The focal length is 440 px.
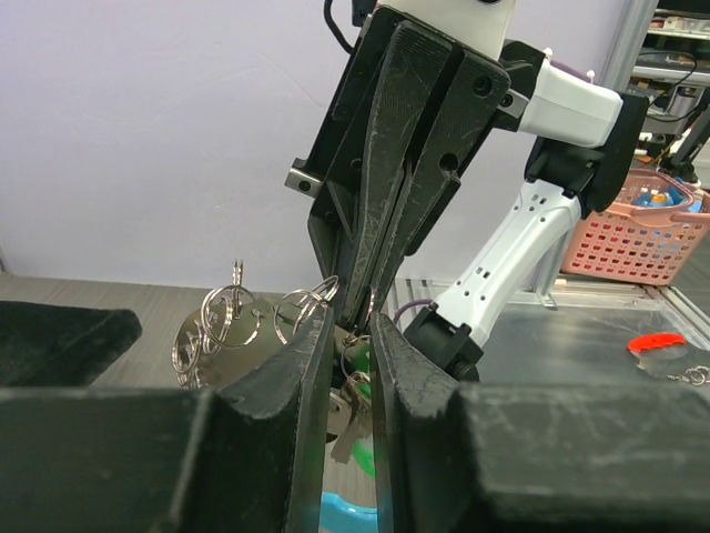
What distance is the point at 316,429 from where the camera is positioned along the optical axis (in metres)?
0.098

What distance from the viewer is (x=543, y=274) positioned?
2.667 feet

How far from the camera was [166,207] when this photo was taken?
2.448ft

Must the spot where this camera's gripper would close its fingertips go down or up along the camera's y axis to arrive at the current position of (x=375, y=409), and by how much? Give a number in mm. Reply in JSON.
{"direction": "down", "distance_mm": 19}

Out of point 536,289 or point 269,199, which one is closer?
point 269,199

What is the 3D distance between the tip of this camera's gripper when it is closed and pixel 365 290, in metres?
0.017

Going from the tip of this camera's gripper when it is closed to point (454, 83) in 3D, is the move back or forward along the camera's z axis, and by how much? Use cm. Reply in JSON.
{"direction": "forward", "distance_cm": 1.9}

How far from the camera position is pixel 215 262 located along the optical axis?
0.801 meters

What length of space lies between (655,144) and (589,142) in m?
0.915

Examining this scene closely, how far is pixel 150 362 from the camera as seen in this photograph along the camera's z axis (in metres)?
0.608

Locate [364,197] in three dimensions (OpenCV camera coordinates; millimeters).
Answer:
(4, -28, 168)

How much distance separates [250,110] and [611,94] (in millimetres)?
488

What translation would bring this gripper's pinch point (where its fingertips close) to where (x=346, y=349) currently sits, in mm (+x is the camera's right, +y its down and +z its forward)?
(-1, 13, 10)

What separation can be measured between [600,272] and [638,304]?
90 millimetres

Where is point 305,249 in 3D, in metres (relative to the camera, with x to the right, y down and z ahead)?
(-0.090, -0.035, 0.791)

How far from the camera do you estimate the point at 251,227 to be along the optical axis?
767mm

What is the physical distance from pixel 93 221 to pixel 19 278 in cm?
16.5

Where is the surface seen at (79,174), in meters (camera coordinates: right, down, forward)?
(-0.458, -0.155, 0.715)

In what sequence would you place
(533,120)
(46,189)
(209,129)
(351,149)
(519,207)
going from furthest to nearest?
(46,189), (209,129), (519,207), (533,120), (351,149)

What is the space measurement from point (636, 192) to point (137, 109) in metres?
0.970

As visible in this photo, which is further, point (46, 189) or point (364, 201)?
point (46, 189)

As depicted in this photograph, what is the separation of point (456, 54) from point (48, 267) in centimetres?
88.2

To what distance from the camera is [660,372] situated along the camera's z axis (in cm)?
65.4

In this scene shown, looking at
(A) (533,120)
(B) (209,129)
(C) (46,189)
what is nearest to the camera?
(A) (533,120)

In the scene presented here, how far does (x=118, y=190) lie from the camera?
2.393 ft

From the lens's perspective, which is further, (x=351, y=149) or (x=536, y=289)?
(x=536, y=289)

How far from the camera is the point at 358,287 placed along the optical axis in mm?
162
